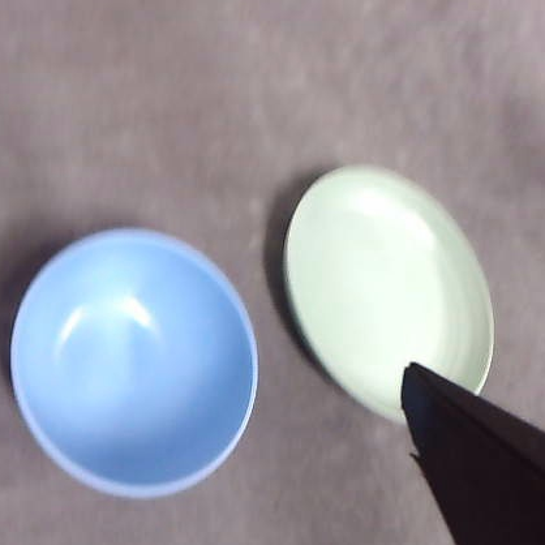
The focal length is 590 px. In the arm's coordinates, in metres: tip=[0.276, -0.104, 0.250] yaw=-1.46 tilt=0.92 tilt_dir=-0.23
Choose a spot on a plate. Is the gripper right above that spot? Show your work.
Plate: pixel (383, 287)
Spot straight below the gripper: (10, 490)
Gap right in the image ≈ 0.265 m
Gap up in the image ≈ 0.157 m
Image right, in the arm's axes = (cos(yaw), sin(yaw)) = (cos(-1.46), sin(-1.46)) = (0.111, -0.994)
Image up, in the arm's axes = (-sin(yaw), cos(yaw)) = (0.994, 0.111)
Move = gap right × image right + gap up × image up = 0.265 × (0.111, -0.994) + 0.157 × (0.994, 0.111) = (0.185, -0.246) m
Target = tip + move = (0.276, -0.104) + (0.185, -0.246) = (0.461, -0.350) m
Distance to move = √(0.185² + (-0.246)²) = 0.308 m
Lined up (within 0.02 m)? 0.308 ≥ 0.02, so no
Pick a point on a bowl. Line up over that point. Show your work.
Bowl: pixel (134, 363)
Spot straight below the gripper: (10, 490)
Gap right in the image ≈ 0.065 m
Gap up in the image ≈ 0.073 m
Image right, in the arm's axes = (cos(yaw), sin(yaw)) = (cos(-1.46), sin(-1.46)) = (0.111, -0.994)
Image up, in the arm's axes = (-sin(yaw), cos(yaw)) = (0.994, 0.111)
Move = gap right × image right + gap up × image up = 0.065 × (0.111, -0.994) + 0.073 × (0.994, 0.111) = (0.080, -0.057) m
Target = tip + move = (0.276, -0.104) + (0.080, -0.057) = (0.356, -0.161) m
Distance to move = √(0.080² + (-0.057)²) = 0.098 m
Lined up already (within 0.02 m)? 0.098 ≥ 0.02, so no
